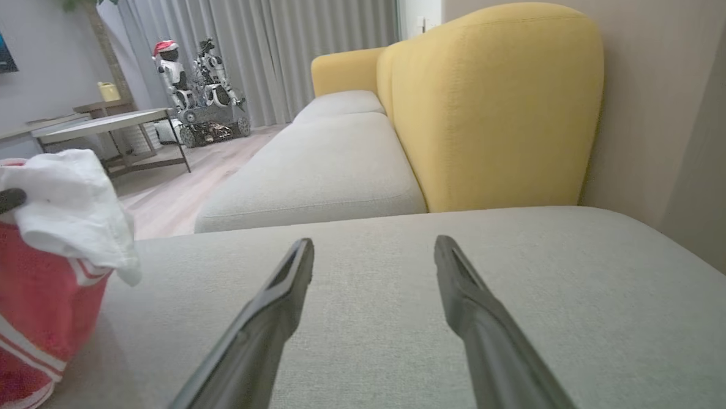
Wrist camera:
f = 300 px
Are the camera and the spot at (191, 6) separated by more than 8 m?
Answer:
No
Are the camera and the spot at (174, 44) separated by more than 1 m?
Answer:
Yes
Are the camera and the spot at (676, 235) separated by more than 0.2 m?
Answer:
Yes
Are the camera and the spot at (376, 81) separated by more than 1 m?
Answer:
Yes
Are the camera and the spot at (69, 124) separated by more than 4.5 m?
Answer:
No
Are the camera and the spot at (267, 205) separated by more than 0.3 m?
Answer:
Yes
